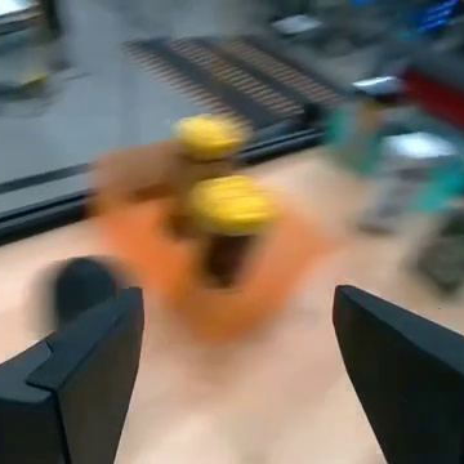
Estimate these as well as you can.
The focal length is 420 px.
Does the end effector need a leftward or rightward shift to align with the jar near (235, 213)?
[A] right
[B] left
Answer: A
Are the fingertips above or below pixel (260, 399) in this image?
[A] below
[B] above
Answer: B
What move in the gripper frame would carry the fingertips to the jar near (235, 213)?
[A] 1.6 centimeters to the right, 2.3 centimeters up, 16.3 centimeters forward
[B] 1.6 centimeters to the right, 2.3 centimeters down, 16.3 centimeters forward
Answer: B
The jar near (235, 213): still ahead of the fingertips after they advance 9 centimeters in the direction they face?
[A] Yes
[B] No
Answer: A
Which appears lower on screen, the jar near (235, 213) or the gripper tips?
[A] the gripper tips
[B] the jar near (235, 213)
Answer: A
